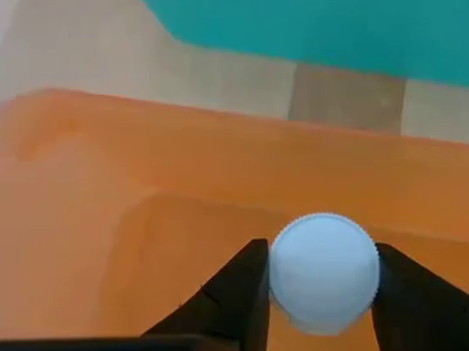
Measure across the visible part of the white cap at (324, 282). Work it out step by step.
True size ≈ 2.8 cm
Opposite edges: (324, 214), (324, 334)
Size in pixels = 334 − 214 = 120 px
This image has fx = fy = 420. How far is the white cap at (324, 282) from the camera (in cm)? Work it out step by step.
Depth = focal length × true size ÷ size in pixels = 420 × 2.8 ÷ 120 = 9.8 cm
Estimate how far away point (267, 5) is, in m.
0.151
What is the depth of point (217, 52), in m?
0.191
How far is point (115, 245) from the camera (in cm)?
15.8
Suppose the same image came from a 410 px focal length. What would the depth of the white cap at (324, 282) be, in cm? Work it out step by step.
Depth = focal length × true size ÷ size in pixels = 410 × 2.8 ÷ 120 = 9.6 cm
